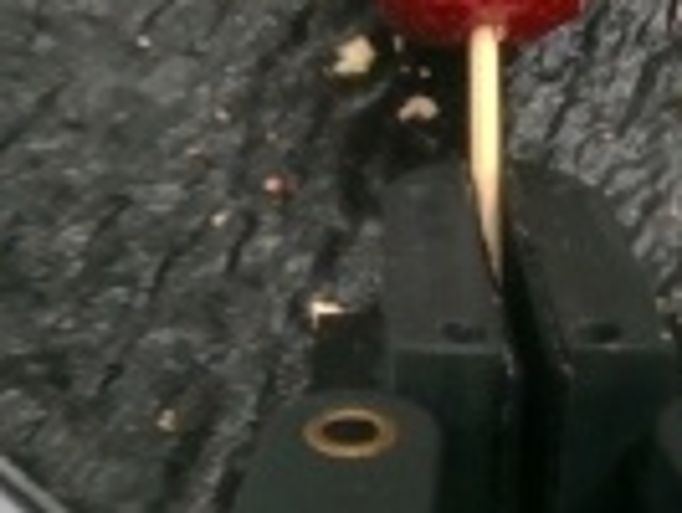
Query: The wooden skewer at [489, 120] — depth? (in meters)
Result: About 0.102 meters.
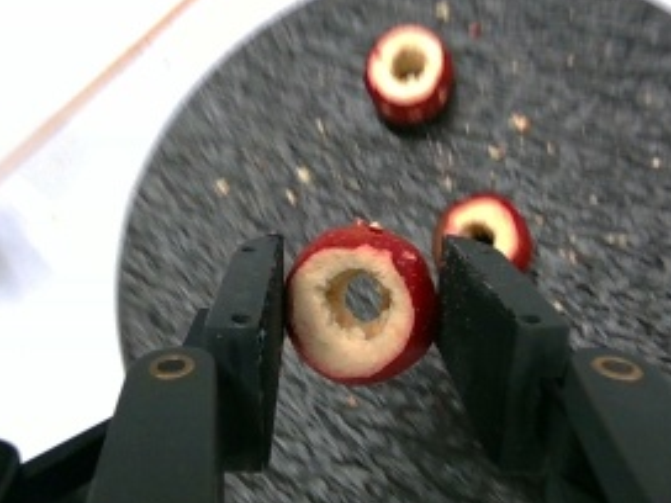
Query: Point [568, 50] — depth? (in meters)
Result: About 0.175 meters.
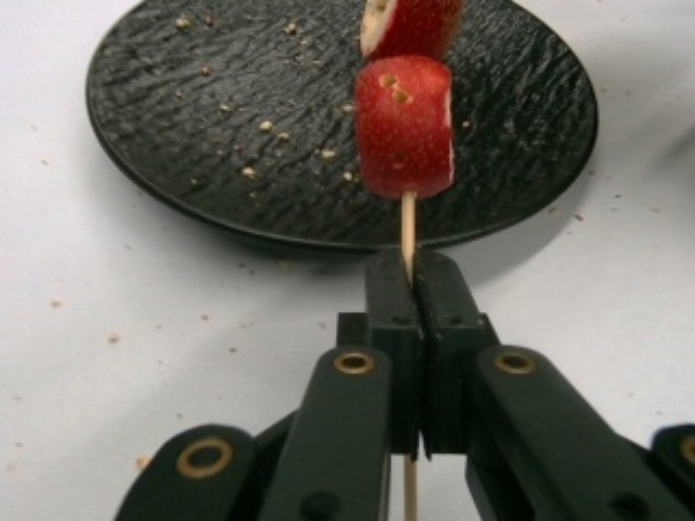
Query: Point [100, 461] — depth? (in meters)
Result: About 0.123 meters.
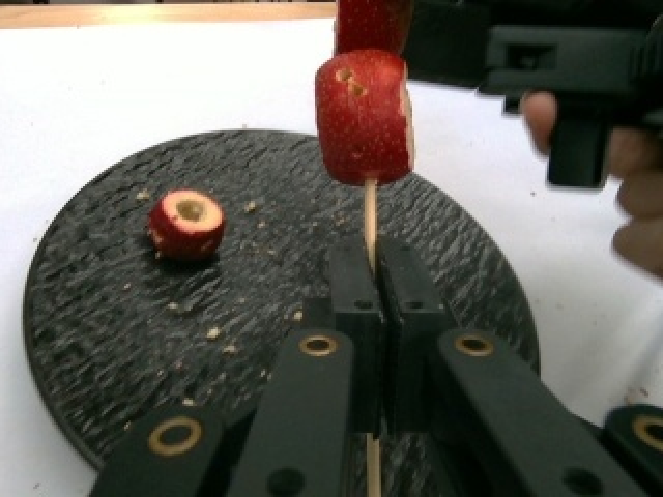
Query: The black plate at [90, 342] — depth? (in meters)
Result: About 0.151 meters.
